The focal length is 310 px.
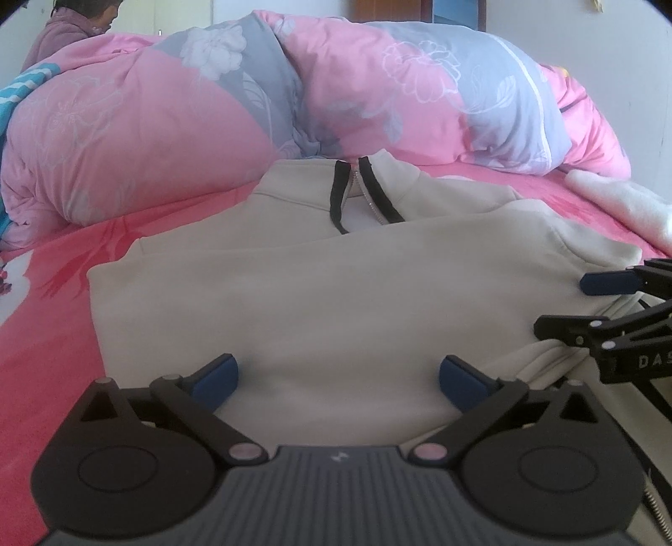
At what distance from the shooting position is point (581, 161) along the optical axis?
1.645 feet

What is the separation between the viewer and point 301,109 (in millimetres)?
396

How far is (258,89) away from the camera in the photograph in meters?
0.342

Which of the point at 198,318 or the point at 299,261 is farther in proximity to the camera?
the point at 299,261

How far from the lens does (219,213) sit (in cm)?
26.4

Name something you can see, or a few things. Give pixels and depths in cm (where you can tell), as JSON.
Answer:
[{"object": "heaped quilt", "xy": [167, 126], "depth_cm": 28.6}, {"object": "pink bed", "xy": [54, 294]}]

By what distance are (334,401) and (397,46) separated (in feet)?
1.447

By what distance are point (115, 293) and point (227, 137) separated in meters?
0.247

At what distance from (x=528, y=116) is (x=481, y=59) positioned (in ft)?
0.415

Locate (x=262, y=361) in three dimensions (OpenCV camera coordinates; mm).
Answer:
(-36, 35, 141)

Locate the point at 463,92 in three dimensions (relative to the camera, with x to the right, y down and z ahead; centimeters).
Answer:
(17.6, -27.4, 35.7)

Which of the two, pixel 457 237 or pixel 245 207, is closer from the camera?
pixel 457 237

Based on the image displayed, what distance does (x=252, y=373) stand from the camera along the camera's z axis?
5.38 inches

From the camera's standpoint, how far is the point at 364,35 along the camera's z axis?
333mm

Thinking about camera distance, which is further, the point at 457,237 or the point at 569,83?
the point at 569,83

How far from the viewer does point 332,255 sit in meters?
0.200

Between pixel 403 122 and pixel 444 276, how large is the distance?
0.302m

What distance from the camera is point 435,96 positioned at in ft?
1.179
